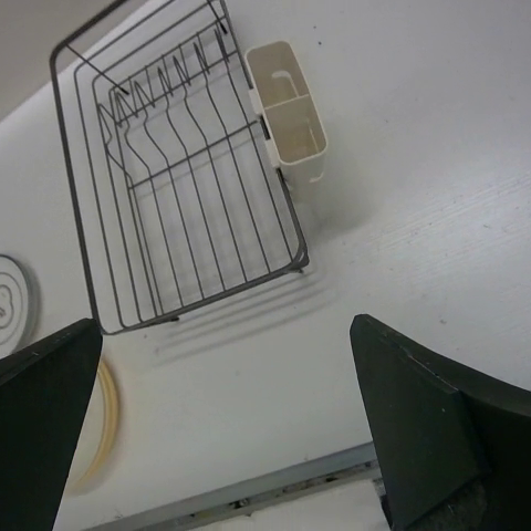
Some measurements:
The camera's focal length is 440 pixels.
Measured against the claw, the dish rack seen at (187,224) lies left.
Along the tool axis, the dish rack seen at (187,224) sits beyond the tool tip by 33.5 cm.
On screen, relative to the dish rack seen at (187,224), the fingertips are lower.
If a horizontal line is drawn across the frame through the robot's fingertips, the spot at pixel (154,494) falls below it.
